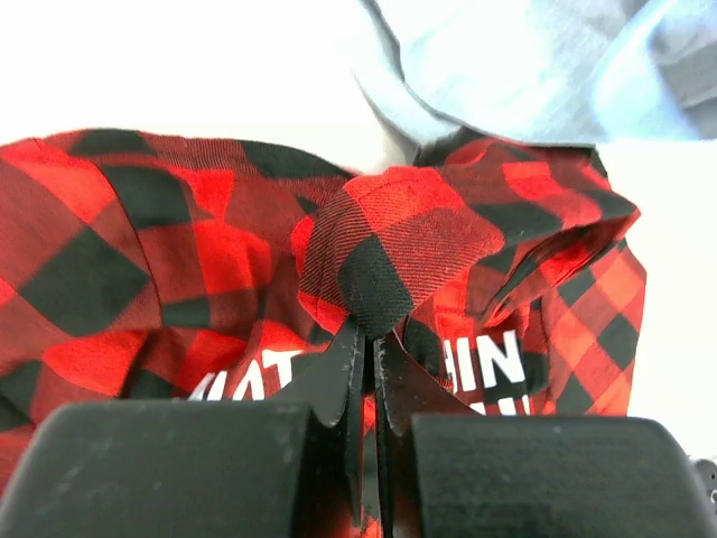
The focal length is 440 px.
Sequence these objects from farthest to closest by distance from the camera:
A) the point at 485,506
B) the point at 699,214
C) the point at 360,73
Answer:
the point at 699,214
the point at 360,73
the point at 485,506

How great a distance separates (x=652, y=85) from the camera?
0.32 m

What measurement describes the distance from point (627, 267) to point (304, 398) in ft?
1.27

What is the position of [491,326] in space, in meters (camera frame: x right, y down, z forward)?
(0.089, 0.040, 0.305)

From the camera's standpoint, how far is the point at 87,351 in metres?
0.20

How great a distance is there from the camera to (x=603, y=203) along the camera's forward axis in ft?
0.67

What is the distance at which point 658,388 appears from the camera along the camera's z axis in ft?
1.41

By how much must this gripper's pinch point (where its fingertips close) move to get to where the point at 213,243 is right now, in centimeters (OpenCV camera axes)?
(-7.8, -3.2, 7.3)

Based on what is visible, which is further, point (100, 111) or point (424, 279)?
point (100, 111)

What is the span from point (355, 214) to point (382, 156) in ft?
0.58

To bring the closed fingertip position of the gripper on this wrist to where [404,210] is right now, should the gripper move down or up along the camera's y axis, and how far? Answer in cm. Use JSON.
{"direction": "up", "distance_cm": 3.7}

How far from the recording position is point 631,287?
1.246ft

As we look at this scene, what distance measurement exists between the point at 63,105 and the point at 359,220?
18.8cm

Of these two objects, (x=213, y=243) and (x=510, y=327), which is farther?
(x=510, y=327)

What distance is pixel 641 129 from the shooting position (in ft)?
1.00

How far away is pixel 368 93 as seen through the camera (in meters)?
0.29

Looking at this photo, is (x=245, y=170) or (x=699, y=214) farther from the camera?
(x=699, y=214)

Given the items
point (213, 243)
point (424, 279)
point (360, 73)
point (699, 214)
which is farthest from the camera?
point (699, 214)

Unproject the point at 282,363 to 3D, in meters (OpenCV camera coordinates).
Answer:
(-0.044, 0.051, 0.236)

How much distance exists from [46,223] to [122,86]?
0.09 meters

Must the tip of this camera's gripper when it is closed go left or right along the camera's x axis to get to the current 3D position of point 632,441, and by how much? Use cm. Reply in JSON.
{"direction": "right", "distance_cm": 1.9}

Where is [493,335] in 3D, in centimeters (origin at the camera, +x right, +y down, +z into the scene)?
(9.1, 4.6, 30.6)

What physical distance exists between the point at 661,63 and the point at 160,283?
369 millimetres

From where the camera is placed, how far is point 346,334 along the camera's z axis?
123 millimetres

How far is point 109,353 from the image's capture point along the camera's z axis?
203 millimetres

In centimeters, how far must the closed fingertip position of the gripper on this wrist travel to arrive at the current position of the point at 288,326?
9.4

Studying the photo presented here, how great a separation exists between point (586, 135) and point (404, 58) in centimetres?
12.8
